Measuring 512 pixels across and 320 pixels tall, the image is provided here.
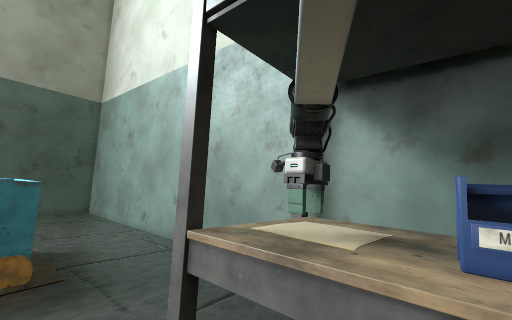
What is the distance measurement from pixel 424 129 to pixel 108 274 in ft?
3.80

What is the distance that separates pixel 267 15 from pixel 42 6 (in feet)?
9.04

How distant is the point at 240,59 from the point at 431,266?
121.2 cm

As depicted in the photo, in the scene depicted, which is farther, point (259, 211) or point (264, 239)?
point (259, 211)

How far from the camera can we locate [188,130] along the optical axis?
0.56 metres

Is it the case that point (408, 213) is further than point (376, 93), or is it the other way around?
point (376, 93)

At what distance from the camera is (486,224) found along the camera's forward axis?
31.7cm

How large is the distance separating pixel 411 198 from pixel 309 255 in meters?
0.54

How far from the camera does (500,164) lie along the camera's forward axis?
64.1 cm

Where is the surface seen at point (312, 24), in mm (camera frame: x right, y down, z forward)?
(72, -173, 324)

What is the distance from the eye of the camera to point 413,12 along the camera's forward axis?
0.51 meters

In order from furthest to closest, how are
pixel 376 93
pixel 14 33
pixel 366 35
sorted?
1. pixel 14 33
2. pixel 376 93
3. pixel 366 35

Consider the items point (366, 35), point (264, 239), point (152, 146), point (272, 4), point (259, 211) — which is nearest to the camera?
point (264, 239)

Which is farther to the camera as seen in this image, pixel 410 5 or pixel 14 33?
pixel 14 33

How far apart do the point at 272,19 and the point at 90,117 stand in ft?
8.40

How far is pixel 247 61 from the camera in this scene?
50.24 inches

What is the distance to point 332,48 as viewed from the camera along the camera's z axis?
0.35m

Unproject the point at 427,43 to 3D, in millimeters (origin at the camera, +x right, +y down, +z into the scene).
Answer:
(411, -279, 609)

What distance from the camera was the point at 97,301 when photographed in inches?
28.03

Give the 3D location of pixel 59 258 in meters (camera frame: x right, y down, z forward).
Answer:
(-0.823, 0.413, 1.065)

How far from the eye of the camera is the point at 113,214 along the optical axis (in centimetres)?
209.8

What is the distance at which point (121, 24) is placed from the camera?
247.7cm

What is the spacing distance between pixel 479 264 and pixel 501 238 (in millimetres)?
41
